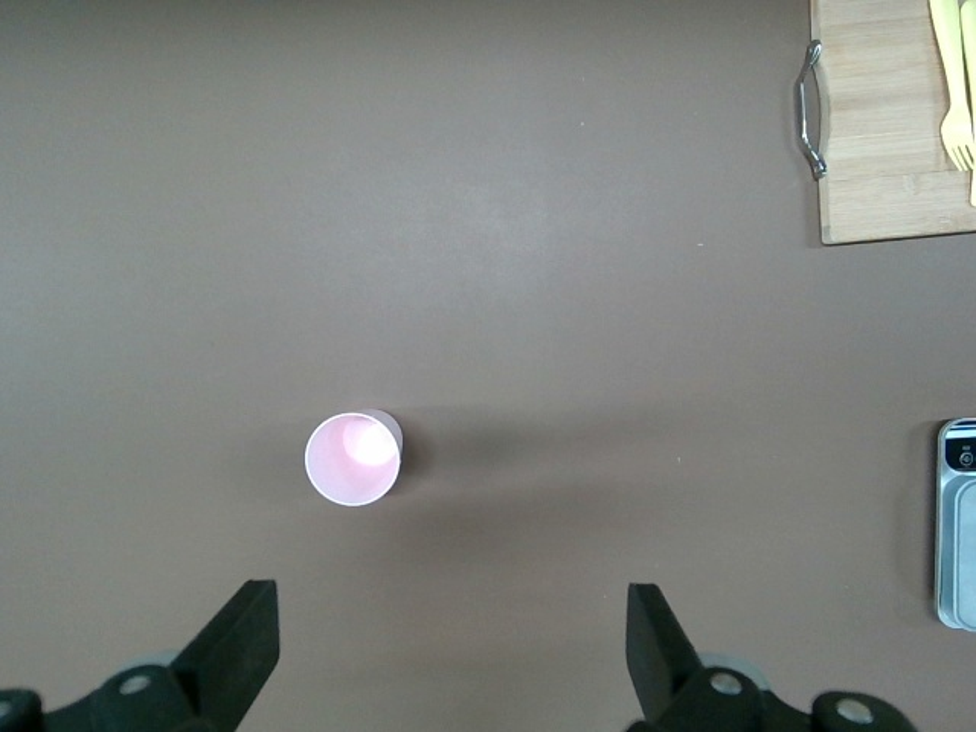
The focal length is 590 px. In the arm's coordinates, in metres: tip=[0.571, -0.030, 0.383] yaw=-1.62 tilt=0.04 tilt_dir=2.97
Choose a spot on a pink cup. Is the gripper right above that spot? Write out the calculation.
Pink cup: pixel (354, 450)
Spot straight below the gripper: (484, 387)
Offset right in the image ~ -0.121 m
Offset up in the image ~ -0.056 m
Image right, in the arm's axes = (cos(yaw), sin(yaw)) = (cos(-1.62), sin(-1.62)) = (-0.049, -0.999)
Image up, in the arm's axes = (-sin(yaw), cos(yaw)) = (0.999, -0.049)
Move = offset right * image right + offset up * image up = -0.121 * (-0.049, -0.999) + (-0.056) * (0.999, -0.049) = (-0.050, 0.124) m
Target = tip + move = (0.571, -0.030) + (-0.050, 0.124) = (0.521, 0.094) m
Length of the move = sqrt((-0.050)**2 + 0.124**2) = 0.134 m
Lined up (within 0.02 m)? 0.134 >= 0.02, so no
